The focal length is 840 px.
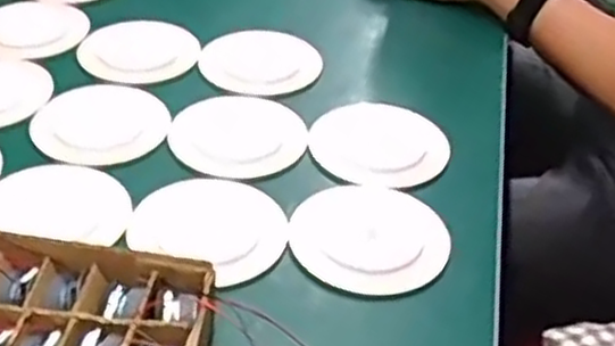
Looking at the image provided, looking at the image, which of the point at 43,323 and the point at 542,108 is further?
the point at 542,108

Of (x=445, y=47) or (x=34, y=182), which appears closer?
(x=34, y=182)

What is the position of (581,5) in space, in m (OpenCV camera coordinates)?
(0.232, -0.142, 0.730)

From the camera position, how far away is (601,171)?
0.84 m

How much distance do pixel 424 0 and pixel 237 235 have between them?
0.37 meters

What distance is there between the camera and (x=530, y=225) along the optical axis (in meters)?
0.81

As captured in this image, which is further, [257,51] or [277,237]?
[257,51]

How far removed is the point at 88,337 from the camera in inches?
16.42

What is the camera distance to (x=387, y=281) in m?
0.52

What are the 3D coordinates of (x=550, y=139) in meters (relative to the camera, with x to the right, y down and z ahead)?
(0.250, -0.034, 0.881)

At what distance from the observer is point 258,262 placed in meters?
0.52

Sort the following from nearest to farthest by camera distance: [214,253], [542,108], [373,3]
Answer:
[214,253] → [373,3] → [542,108]

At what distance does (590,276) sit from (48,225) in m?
0.51

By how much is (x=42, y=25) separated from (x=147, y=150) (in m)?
0.21

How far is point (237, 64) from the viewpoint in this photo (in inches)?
28.04

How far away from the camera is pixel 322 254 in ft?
1.73

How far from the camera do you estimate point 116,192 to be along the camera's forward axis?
56.9cm

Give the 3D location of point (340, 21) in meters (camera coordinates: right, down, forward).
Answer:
(0.031, -0.144, 0.806)

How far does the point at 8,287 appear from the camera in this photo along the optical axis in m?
0.45

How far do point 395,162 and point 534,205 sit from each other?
9.70 inches

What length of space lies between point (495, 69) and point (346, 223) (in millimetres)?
258

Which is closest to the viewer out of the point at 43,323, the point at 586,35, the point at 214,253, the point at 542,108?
the point at 43,323

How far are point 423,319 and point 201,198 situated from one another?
169mm
